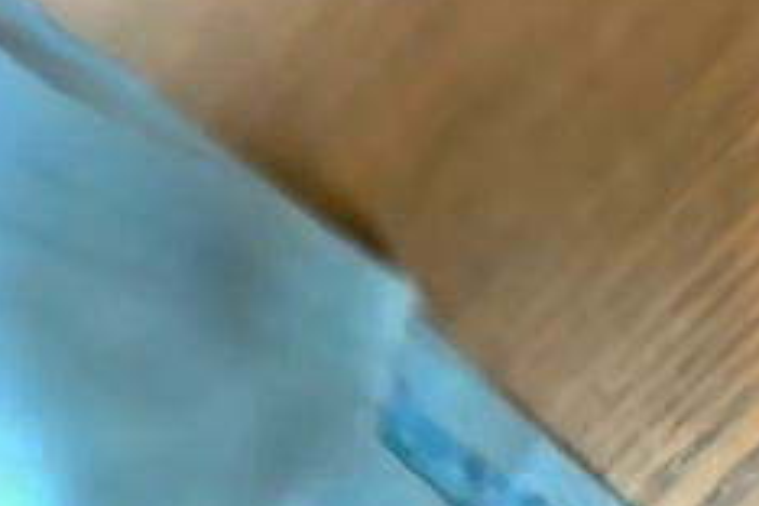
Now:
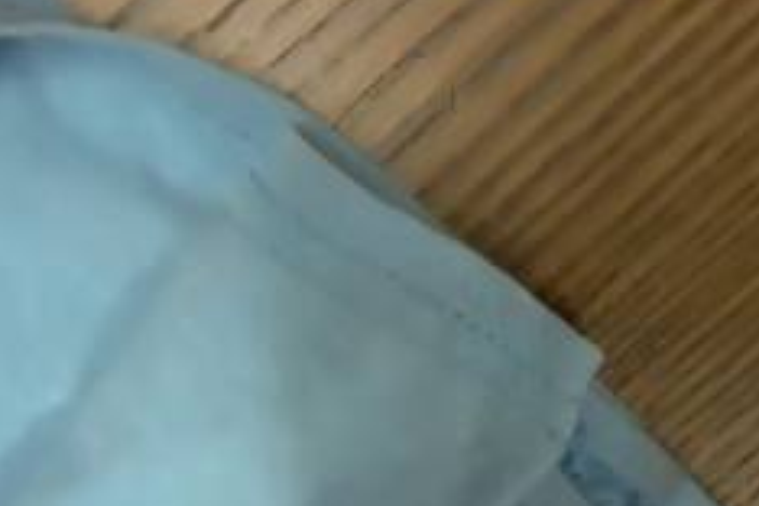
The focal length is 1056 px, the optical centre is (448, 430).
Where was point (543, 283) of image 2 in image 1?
[340, 191]
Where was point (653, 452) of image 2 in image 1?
[497, 407]
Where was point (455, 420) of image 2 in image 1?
[236, 381]
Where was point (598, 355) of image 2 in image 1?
[411, 292]
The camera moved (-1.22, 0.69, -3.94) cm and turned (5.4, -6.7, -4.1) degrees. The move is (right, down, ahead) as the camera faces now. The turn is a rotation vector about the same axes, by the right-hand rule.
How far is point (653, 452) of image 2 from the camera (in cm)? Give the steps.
Match in image 1: (497, 407)
Lens distortion: small
With the camera's turn undone = (497, 407) rotated by (-5.4, 6.7, 4.1) degrees = (620, 515)
Parallax in y = 515 - 452 = 63 px
Pixels from centre = 515 - 430 = 85 px
Depth = (focal length · move down - pixels from centre · move ahead) / parallax = (1056 · 0.69 - 85 · (-3.94)) / 63 = (728.64 - (-334.9)) / 63 = 1063.54 / 63 = 16.9 cm
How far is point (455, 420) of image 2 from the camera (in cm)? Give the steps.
Match in image 1: (236, 381)
Lens distortion: small
With the camera's turn undone = (236, 381) rotated by (-5.4, 6.7, 4.1) degrees = (363, 470)
Parallax in x = 363 - 455 = -92 px
Pixels from centre = 363 - 448 = -85 px
Depth = (focal length · move right - pixels from centre · move ahead) / parallax = (1056 · (-1.22) - (-85) · (-3.94)) / (-92) = (-1288.32 - 334.9) / (-92) = -1623.22 / (-92) = 17.6 cm
